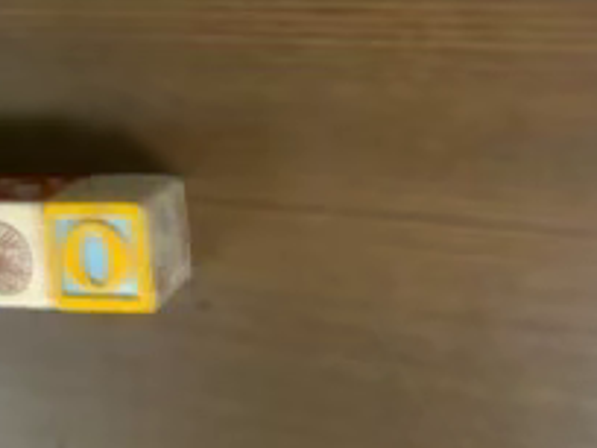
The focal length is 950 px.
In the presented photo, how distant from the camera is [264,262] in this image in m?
0.268

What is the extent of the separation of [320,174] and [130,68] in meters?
0.060

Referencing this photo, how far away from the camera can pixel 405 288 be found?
26.1cm

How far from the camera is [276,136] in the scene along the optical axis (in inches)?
10.12

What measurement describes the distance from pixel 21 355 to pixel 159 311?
0.052 meters

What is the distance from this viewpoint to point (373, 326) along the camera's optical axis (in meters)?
0.267

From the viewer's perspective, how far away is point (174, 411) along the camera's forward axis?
0.288 m

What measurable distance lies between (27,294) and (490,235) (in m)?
0.123

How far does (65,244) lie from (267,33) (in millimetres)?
76

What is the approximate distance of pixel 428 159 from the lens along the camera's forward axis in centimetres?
25.0

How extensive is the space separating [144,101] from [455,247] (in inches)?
3.65

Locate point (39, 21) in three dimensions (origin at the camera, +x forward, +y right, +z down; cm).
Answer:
(26.2, -7.4, -5.7)

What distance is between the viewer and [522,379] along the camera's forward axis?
0.261m

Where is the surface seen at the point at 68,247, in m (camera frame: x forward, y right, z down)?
(0.243, -0.060, 0.006)

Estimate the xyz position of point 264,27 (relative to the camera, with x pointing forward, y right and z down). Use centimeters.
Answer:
(24.9, -1.0, -5.1)

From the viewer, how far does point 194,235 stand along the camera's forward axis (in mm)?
270

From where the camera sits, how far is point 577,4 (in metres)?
0.233
